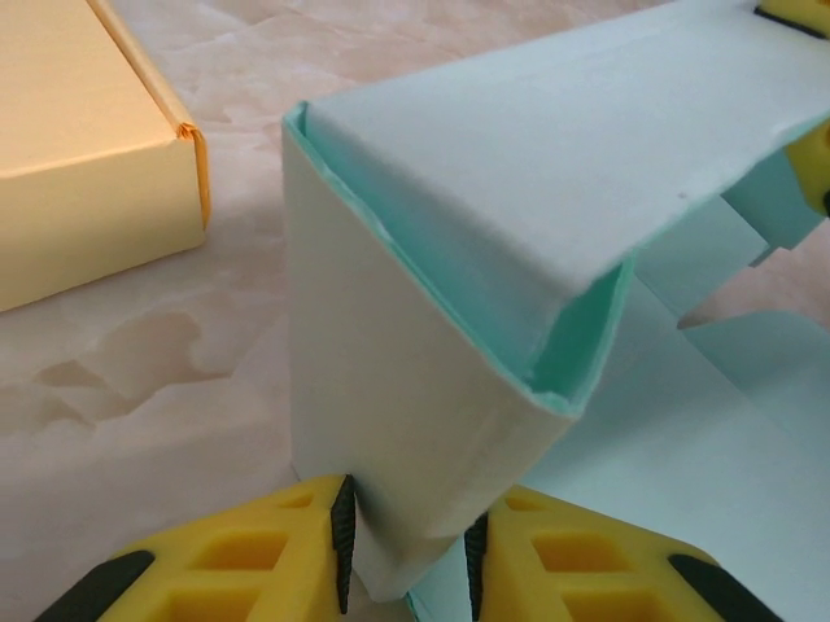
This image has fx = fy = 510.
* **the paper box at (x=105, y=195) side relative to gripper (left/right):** Left.
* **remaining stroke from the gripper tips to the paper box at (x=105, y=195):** 0.057 m.
